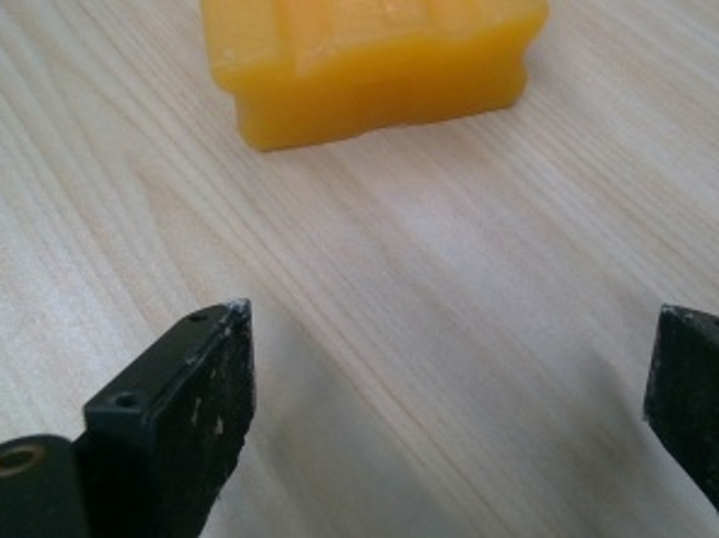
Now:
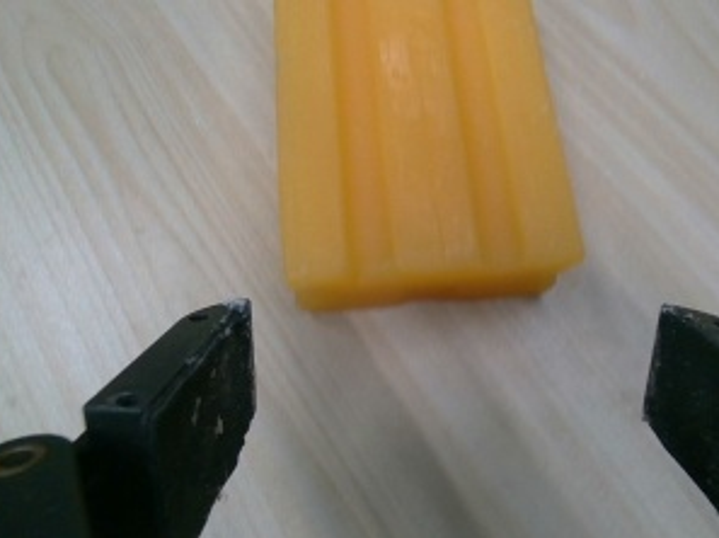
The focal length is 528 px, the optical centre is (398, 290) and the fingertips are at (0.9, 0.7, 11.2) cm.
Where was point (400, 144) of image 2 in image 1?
out of view
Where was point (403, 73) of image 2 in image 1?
out of view
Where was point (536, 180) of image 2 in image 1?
out of view
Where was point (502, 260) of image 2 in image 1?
[454, 23]
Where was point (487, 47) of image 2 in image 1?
out of view
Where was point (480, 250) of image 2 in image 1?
[427, 15]
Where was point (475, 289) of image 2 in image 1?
[437, 91]
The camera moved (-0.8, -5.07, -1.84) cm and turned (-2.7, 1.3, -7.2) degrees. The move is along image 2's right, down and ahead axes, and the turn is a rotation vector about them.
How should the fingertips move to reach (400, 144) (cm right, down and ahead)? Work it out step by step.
In image 1: out of view, so can't triangulate
Estimated depth: about 13.1 cm
Right of the camera = (x - centre x) * depth / focal length = (400 - 398) * 13.1 / 528 = 0.0 cm
Down from the camera = (y - centre y) * depth / focal length = (144 - 290) * 13.1 / 528 = -3.6 cm
Offset = (right, down, depth) - fingertips = (0.0, -3.6, 13.1) - (0.9, 0.7, 11.2) = (-0.9, -4.3, 1.9) cm
Between the fingers? no
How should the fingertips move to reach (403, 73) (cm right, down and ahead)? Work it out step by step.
In image 1: out of view, so can't triangulate
Estimated depth: about 13.7 cm
Right of the camera = (x - centre x) * depth / focal length = (403 - 398) * 13.7 / 528 = 0.1 cm
Down from the camera = (y - centre y) * depth / focal length = (73 - 290) * 13.7 / 528 = -5.6 cm
Offset = (right, down, depth) - fingertips = (0.1, -5.6, 13.7) - (0.9, 0.7, 11.2) = (-0.8, -6.3, 2.5) cm
Between the fingers? no
